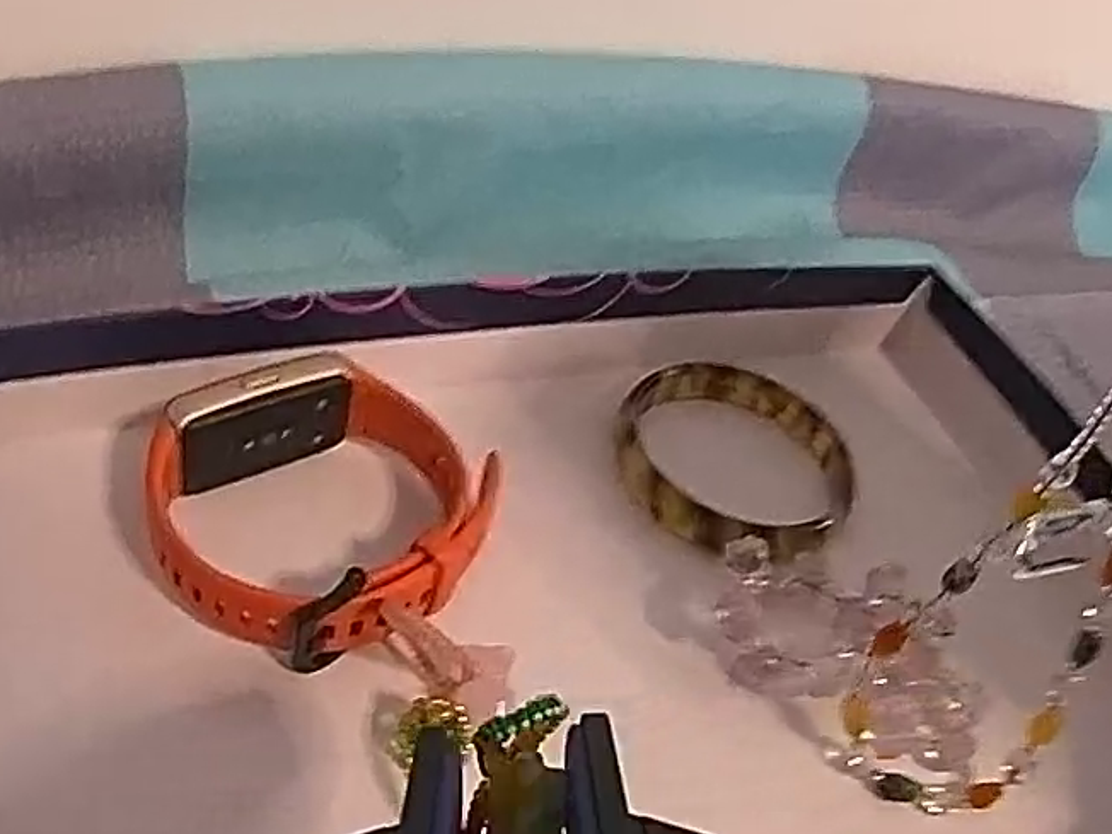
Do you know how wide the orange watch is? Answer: 67 mm
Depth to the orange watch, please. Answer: 212 mm
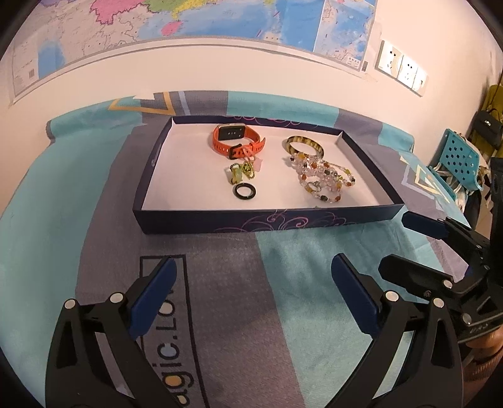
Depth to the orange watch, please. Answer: 263 mm
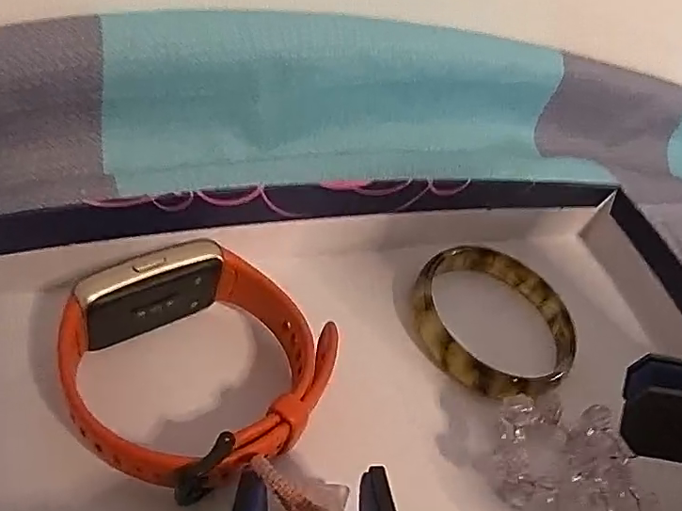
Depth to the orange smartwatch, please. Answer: 146 mm
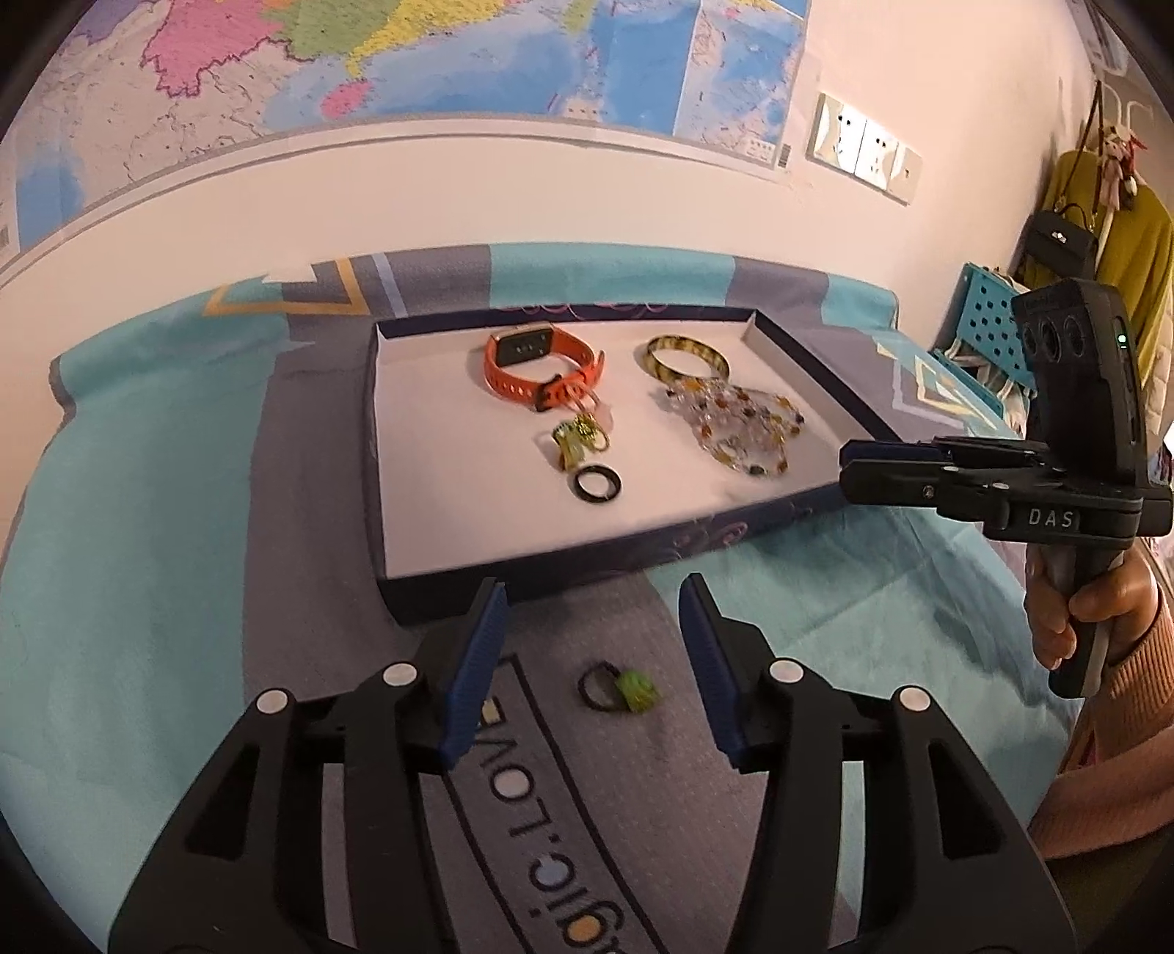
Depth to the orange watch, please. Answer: 270 mm
